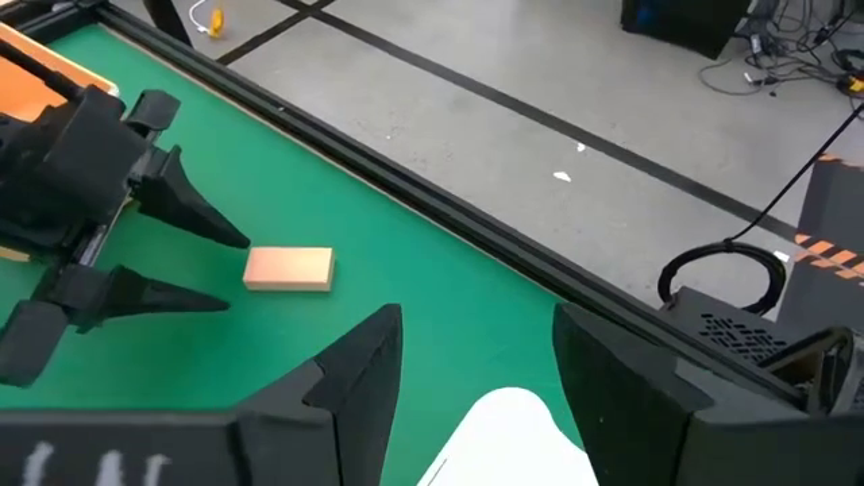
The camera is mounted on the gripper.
Query: Is my end effector aligned on the black frame rail at (x=404, y=189) inside 0.02 meters?
Result: No
Query: What distance is the black frame rail at (x=404, y=189) from the camera at?
Result: I'd say 0.357 meters.
